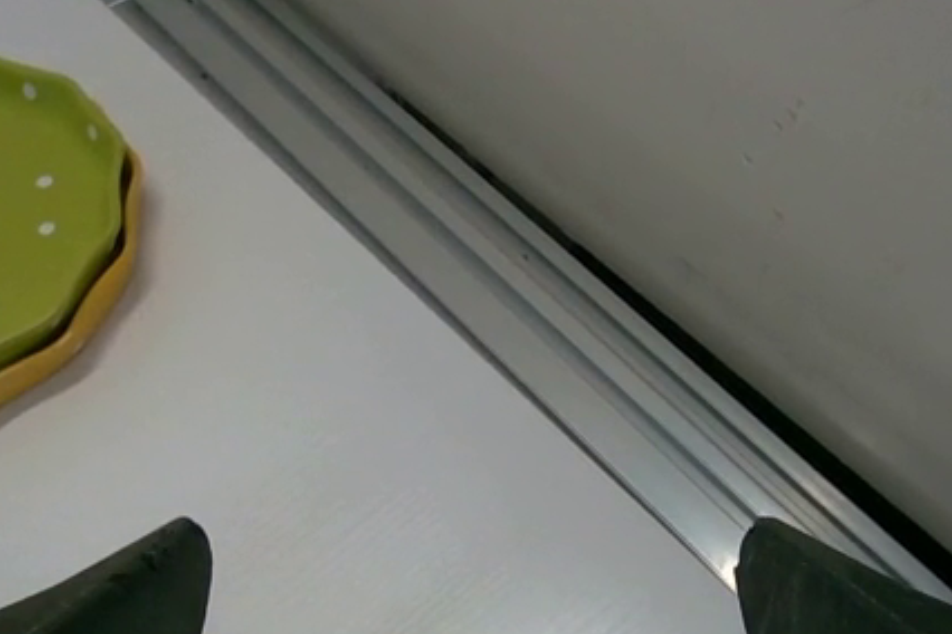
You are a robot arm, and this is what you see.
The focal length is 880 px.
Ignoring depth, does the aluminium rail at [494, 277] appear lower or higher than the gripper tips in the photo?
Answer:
higher
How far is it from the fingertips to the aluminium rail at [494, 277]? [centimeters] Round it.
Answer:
~25 cm
